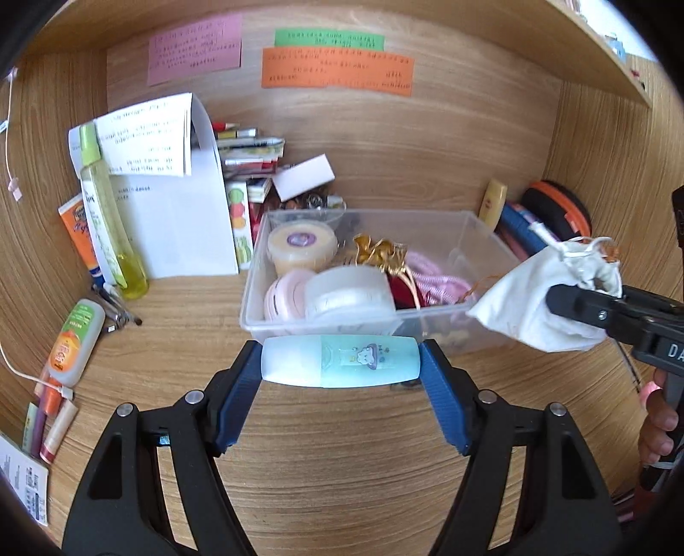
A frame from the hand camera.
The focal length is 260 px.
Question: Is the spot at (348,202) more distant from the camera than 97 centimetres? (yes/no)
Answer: no

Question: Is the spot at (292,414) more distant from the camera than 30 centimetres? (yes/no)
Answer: no

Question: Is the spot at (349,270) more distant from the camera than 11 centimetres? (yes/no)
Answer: yes

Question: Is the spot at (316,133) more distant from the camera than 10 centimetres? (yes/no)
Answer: yes

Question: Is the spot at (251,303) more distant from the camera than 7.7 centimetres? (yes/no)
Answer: yes

